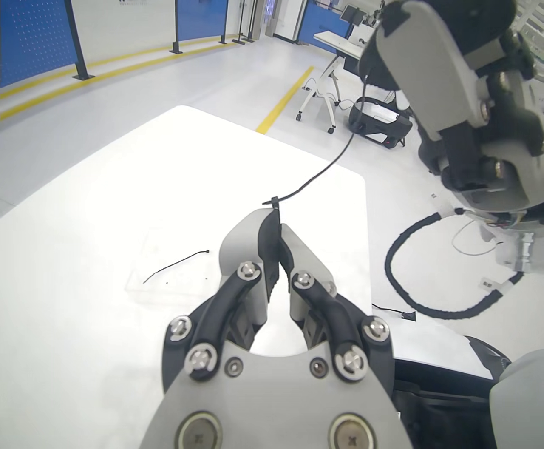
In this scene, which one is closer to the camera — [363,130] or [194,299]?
[194,299]

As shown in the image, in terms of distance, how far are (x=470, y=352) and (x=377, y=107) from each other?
2.365 meters

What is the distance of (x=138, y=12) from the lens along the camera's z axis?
75.49 inches

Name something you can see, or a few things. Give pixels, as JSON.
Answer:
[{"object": "clear flat tray", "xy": [140, 282]}, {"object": "thin black zip tie", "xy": [314, 179]}]

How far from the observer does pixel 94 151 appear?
1271 millimetres

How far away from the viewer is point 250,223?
93 millimetres

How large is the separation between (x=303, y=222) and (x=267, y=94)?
266.8 centimetres

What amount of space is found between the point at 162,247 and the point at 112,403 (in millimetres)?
194

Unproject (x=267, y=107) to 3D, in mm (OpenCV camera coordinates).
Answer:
(-107, -1343, 2289)

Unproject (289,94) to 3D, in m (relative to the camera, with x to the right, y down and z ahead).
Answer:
(0.176, -1.759, 2.697)

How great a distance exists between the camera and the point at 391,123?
210.5 centimetres

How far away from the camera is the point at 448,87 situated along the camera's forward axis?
6.5 centimetres

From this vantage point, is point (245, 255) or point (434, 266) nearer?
point (245, 255)

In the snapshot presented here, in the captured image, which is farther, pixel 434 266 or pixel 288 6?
pixel 288 6

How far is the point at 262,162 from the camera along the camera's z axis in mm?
520

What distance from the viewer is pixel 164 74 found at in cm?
219.2

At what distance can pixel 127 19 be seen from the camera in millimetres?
1860

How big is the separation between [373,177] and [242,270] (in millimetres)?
2098
